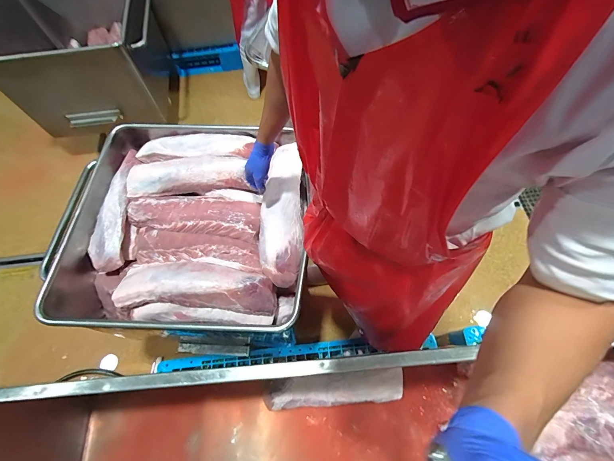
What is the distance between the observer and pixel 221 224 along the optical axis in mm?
891

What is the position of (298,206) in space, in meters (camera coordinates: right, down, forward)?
(-0.027, -0.071, 0.880)

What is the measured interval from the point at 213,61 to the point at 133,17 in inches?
26.29

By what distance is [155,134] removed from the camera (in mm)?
1059

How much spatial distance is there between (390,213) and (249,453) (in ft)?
3.581

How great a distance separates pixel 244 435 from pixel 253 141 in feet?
3.273

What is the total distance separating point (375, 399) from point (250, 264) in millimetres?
674

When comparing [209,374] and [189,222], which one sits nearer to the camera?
[209,374]

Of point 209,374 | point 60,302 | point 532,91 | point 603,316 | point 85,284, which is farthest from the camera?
point 85,284

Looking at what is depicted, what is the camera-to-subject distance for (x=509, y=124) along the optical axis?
18.3 cm

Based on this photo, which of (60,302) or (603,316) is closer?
(603,316)

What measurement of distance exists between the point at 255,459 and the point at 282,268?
2.322ft

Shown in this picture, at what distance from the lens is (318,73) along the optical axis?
293mm

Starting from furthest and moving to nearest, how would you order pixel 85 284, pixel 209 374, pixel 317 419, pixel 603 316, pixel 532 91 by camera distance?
pixel 317 419
pixel 85 284
pixel 209 374
pixel 603 316
pixel 532 91

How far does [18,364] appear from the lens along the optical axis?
4.237 feet

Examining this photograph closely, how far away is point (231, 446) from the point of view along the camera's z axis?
1045mm

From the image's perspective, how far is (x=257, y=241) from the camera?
89.6cm

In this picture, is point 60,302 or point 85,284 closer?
point 60,302

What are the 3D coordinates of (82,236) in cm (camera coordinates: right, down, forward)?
(-65.8, 1.6, 87.5)

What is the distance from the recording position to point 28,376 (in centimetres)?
127.3

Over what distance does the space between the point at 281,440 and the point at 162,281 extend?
0.708m

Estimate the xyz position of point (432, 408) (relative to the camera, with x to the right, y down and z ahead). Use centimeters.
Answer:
(43.1, 61.3, 108.4)

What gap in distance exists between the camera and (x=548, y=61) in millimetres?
155
